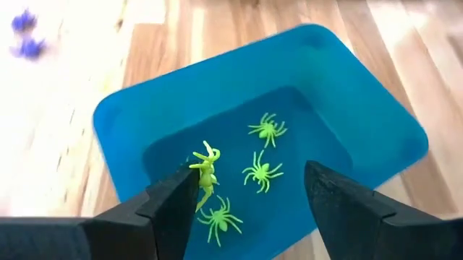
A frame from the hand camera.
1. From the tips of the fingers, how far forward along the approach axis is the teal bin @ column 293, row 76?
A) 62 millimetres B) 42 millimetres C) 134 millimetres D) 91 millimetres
C
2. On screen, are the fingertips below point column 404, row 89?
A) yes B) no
A
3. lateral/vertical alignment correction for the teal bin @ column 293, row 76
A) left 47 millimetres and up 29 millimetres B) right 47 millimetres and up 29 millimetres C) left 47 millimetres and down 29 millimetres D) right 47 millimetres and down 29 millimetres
B
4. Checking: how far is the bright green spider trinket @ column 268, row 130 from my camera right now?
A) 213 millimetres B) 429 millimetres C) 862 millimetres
A
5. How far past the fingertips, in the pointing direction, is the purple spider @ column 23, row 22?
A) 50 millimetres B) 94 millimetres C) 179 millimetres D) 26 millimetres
C
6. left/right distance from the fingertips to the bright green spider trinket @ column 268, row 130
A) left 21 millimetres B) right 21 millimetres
B
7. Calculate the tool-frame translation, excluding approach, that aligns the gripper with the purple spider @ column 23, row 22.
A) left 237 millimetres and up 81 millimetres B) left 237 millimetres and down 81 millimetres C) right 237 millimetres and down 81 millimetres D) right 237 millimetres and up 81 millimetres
A
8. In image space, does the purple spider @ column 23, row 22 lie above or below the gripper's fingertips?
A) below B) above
B
